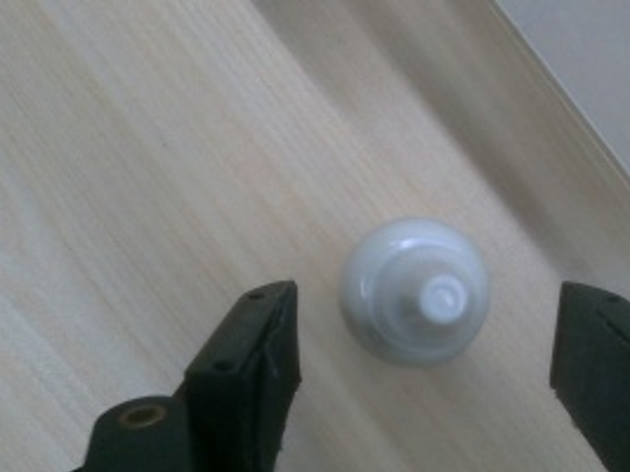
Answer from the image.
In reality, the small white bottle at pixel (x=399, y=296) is 4.3 cm wide.
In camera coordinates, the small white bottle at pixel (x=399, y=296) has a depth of 14.3 cm.
